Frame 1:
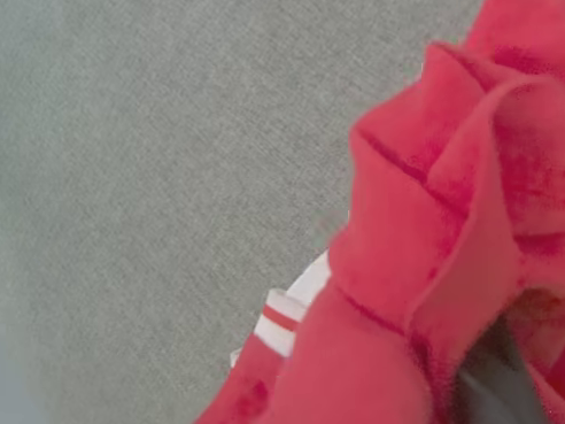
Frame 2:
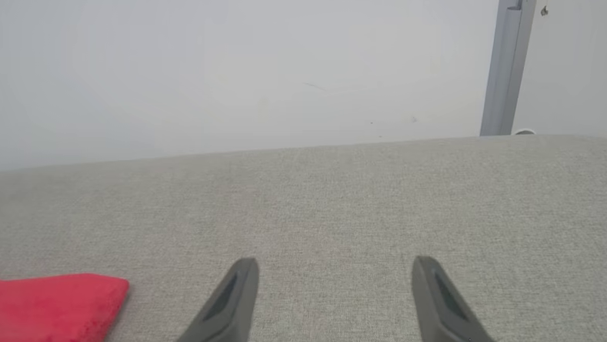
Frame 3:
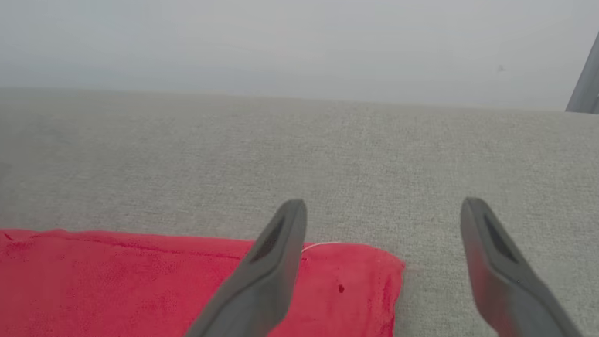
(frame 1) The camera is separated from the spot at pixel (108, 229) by 10.1 inches.
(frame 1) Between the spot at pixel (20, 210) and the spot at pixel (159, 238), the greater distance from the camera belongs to the spot at pixel (20, 210).
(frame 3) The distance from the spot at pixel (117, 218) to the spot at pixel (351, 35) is 13.5 inches.
